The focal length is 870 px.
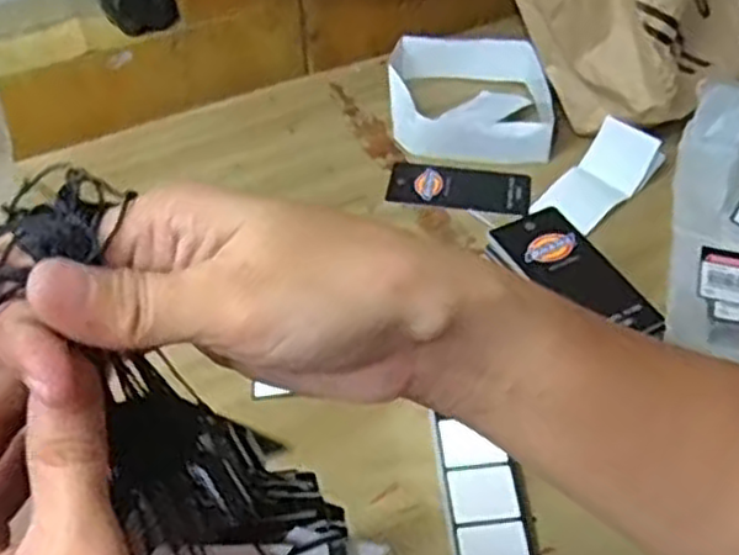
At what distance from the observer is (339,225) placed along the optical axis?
0.216m

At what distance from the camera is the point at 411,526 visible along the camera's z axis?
468 mm

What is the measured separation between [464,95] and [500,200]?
6.09 inches

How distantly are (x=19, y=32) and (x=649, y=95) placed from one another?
1.619 ft

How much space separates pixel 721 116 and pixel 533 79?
15.8 cm

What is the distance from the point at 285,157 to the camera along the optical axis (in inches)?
27.32

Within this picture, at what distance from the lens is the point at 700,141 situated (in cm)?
67.1

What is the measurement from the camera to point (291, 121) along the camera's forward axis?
2.358 feet

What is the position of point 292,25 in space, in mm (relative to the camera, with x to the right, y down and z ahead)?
(-67, -220, 762)

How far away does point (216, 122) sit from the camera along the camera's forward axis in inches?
28.08

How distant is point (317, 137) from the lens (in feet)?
2.321

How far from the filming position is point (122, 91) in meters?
0.710

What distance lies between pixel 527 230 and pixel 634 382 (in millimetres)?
286

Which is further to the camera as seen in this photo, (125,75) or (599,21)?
(125,75)

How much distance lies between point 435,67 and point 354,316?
582mm

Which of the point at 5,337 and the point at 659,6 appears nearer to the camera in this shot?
the point at 5,337

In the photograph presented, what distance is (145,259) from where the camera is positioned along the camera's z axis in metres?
0.213

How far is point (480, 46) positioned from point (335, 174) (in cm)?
17.3

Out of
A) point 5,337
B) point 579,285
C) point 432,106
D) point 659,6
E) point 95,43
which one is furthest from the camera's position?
point 432,106

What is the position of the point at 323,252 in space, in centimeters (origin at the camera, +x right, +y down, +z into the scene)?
(-1.1, -0.6, 21.0)

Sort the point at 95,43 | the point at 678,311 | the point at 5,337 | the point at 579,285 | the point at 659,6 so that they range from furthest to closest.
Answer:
the point at 95,43, the point at 659,6, the point at 678,311, the point at 579,285, the point at 5,337

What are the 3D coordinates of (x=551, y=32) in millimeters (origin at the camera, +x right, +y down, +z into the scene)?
(140, -189, 662)

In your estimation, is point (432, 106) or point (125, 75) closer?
point (125, 75)
